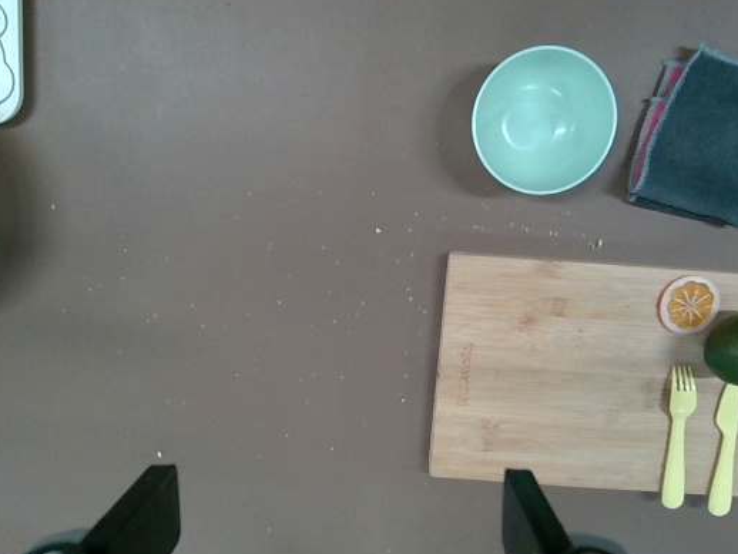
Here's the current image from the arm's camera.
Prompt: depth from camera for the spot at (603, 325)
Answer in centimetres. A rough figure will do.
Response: Somewhere near 53 centimetres.

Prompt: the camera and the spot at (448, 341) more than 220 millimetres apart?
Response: Yes

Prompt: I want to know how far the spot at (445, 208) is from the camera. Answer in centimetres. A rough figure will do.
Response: It's about 53 centimetres away.

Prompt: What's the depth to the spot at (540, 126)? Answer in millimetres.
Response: It's roughly 490 millimetres from the lens.

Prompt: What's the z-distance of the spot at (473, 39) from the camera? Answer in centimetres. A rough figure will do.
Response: It's about 49 centimetres away.

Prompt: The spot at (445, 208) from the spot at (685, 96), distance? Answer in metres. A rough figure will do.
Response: Roughly 0.23 metres in a straight line.

